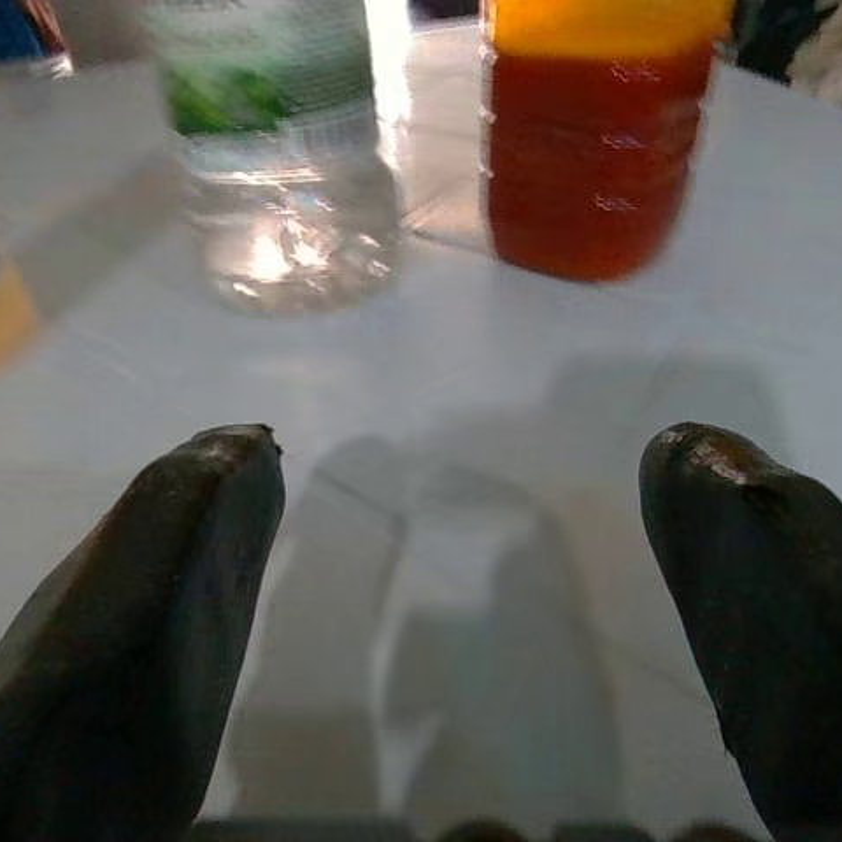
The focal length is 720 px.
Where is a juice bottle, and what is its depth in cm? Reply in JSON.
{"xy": [597, 83], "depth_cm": 18.9}
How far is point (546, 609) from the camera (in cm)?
12.5
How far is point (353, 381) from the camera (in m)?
0.18
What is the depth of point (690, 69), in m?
0.18
